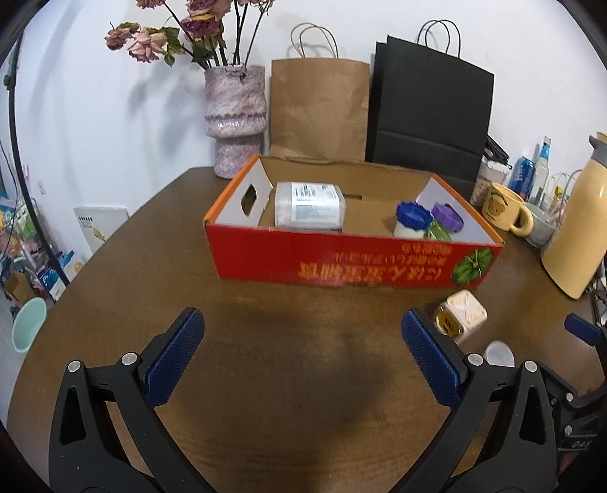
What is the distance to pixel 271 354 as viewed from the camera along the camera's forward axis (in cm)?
17.3

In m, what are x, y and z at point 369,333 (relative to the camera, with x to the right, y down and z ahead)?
(0.060, 0.083, 0.191)

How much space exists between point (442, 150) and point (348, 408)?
46.1 centimetres

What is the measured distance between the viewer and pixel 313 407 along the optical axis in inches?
5.40

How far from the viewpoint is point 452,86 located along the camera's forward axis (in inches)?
11.98

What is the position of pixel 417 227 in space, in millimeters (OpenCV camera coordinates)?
(153, -17, 283)

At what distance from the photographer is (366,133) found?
42.3cm

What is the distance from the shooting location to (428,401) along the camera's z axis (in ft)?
0.436

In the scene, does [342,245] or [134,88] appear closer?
[342,245]

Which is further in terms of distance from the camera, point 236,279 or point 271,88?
point 271,88

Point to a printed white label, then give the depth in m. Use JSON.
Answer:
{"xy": [309, 205], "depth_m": 0.262}

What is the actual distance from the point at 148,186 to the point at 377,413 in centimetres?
77.6

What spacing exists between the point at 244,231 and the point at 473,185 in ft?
1.611

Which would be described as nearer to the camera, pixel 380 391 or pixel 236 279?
pixel 380 391

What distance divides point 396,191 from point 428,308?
0.824 feet

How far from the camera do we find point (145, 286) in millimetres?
216

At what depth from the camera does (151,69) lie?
0.400m

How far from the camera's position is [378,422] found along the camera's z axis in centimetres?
12.5
